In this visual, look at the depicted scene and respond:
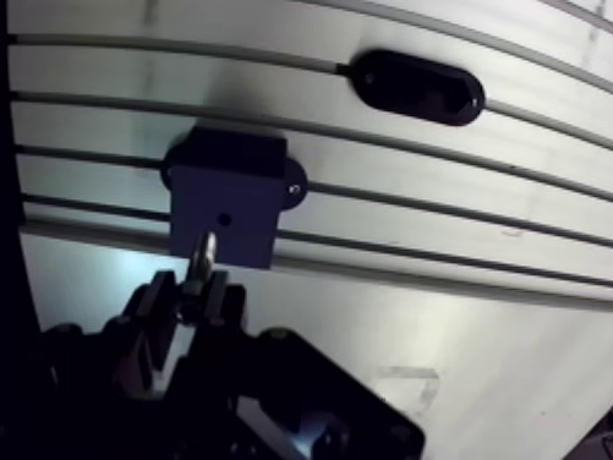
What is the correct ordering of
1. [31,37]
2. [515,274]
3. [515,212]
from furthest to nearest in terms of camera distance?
[515,274], [515,212], [31,37]

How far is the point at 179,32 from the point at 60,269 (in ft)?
0.83

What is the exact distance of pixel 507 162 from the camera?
0.37 metres

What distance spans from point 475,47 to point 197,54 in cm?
20.8

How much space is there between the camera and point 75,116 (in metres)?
0.34

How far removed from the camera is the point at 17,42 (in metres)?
0.31

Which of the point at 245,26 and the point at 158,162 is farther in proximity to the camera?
the point at 158,162

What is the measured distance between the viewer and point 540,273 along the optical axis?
444 millimetres

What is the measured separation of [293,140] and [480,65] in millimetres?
160

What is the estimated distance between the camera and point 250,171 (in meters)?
0.30

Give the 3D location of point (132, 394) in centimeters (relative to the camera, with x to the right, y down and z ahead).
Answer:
(-4.7, 4.5, 11.5)

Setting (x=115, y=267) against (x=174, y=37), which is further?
(x=115, y=267)

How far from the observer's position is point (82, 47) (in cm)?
31.1

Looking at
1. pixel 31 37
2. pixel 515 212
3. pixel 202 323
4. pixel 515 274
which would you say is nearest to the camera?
pixel 202 323

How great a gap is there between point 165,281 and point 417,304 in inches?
12.88

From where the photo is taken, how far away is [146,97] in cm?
33.6

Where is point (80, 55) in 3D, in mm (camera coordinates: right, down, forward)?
(-173, -137, 314)

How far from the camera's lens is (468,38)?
1.057ft

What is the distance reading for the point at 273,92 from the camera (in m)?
0.34

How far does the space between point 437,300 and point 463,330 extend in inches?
2.29

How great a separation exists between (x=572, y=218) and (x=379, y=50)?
0.25 m

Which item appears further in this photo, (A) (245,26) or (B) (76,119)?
(B) (76,119)

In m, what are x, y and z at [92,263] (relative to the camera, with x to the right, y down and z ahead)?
(-0.199, 0.031, 0.405)
